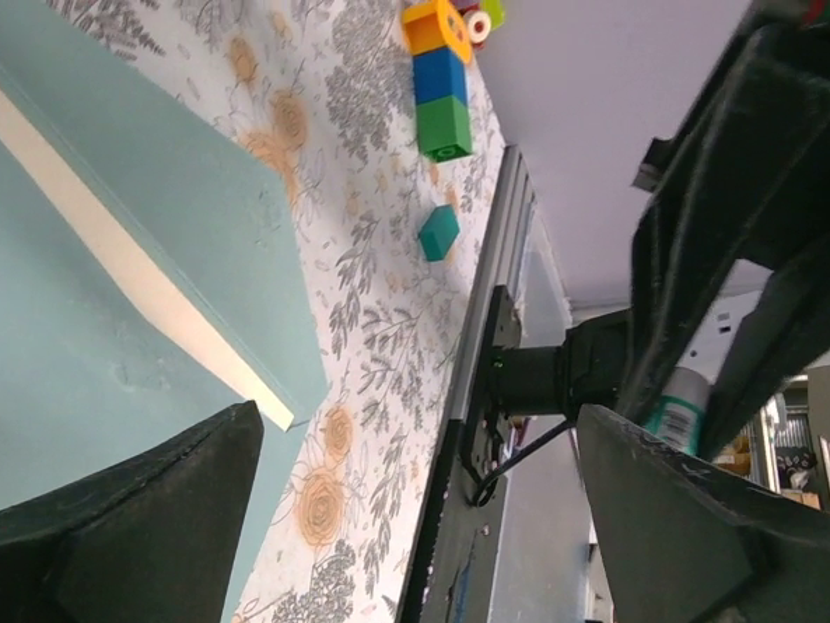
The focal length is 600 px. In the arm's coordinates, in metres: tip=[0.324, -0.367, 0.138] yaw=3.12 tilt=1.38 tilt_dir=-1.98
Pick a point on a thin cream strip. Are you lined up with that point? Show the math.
Thin cream strip: pixel (151, 290)
Spot straight below the gripper: (91, 439)
Gap right in the image ≈ 0.015 m
Gap up in the image ≈ 0.058 m
Image right, in the arm's axes = (cos(yaw), sin(yaw)) = (cos(3.12), sin(3.12)) = (-1.000, 0.022)
Image up, in the arm's axes = (-sin(yaw), cos(yaw)) = (-0.022, -1.000)
Move = gap right * image right + gap up * image up = 0.015 * (-1.000, 0.022) + 0.058 * (-0.022, -1.000) = (-0.016, -0.058) m
New position = tip + move = (0.324, -0.367) + (-0.016, -0.058) = (0.308, -0.425) m
Distance to move = sqrt((-0.016)^2 + (-0.058)^2) = 0.060 m
Lined up (within 0.02 m)? 0.060 >= 0.02, so no
